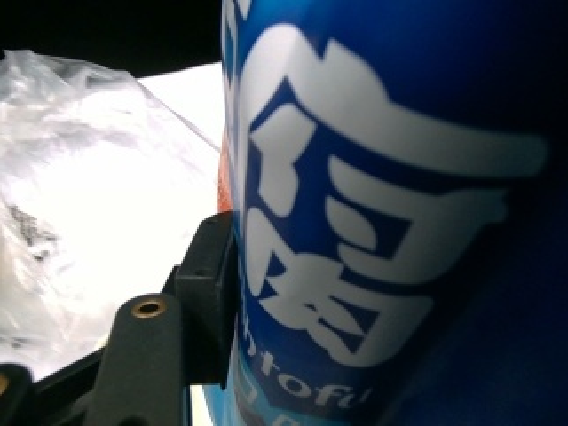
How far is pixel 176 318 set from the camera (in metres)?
0.07

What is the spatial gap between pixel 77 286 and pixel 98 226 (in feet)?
0.23

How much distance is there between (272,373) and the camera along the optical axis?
7.2cm

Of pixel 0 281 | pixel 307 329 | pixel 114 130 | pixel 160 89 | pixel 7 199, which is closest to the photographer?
pixel 307 329

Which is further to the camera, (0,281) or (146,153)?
(146,153)

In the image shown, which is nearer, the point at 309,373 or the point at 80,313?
the point at 309,373

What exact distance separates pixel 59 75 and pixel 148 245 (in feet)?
0.68

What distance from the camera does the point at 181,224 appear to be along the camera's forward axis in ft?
1.29

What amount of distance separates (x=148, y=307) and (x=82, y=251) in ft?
1.05

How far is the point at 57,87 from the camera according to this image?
1.284ft

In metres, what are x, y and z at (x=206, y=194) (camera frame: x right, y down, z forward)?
(-0.085, -0.020, 0.421)

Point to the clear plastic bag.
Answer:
(50, 194)

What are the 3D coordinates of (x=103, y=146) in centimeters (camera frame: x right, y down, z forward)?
(-20.6, -7.6, 43.4)

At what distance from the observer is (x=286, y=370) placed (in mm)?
70

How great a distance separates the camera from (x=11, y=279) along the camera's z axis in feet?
0.83

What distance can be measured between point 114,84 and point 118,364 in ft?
1.42

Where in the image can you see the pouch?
(432, 213)

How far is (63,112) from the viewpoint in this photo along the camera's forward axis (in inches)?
15.70

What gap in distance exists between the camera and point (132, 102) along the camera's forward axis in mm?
425
